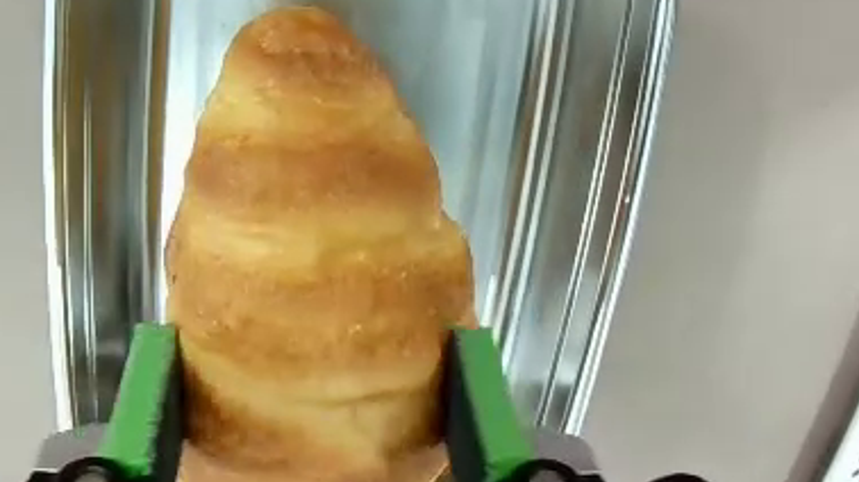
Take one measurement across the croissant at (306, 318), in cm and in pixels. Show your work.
Real span: about 5.2 cm
Opposite edges: (167, 318), (473, 318)
Span in pixels = 473 - 167 = 306 px
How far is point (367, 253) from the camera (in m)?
0.12
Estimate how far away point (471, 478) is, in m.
0.11
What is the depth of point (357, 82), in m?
0.13
